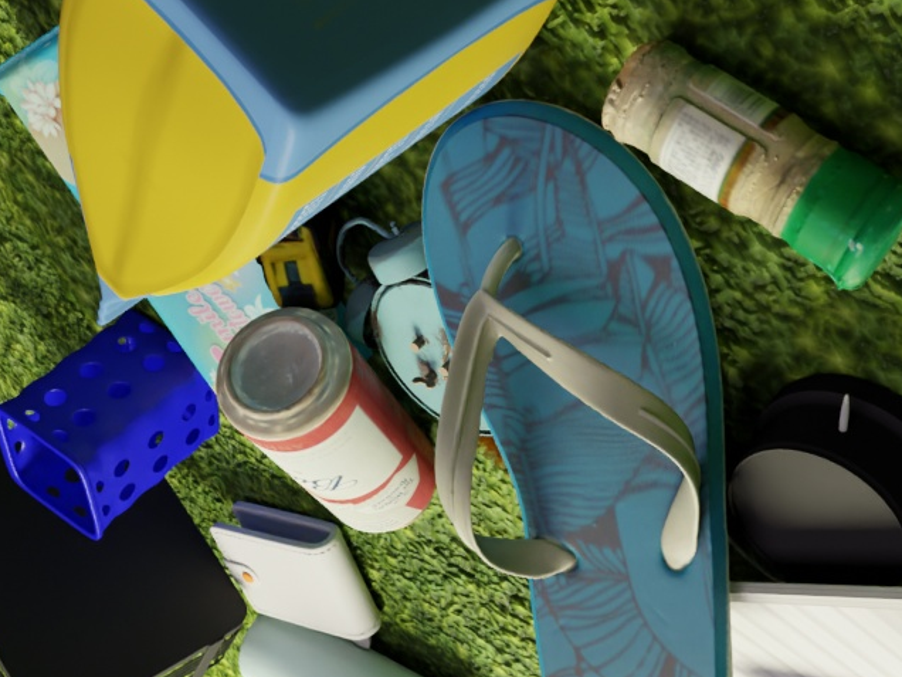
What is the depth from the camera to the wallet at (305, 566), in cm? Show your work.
Opposite edges: (214, 541), (370, 592)
Physical size across the view ≈ 11.6 cm
Size in pixels = √((370 - 214)² + (592 - 541)²) = 164 px
Focal length ≈ 1300 px
Depth = focal length · physical size / size in pixels = 1300 · 11.6 / 164 = 92.0 cm
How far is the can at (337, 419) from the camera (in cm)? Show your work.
Opposite edges: (239, 330), (422, 513)
Physical size across the view ≈ 13.2 cm
Size in pixels = √((422 - 239)² + (513 - 330)²) = 259 px
Depth = focal length · physical size / size in pixels = 1300 · 13.2 / 259 = 66.3 cm
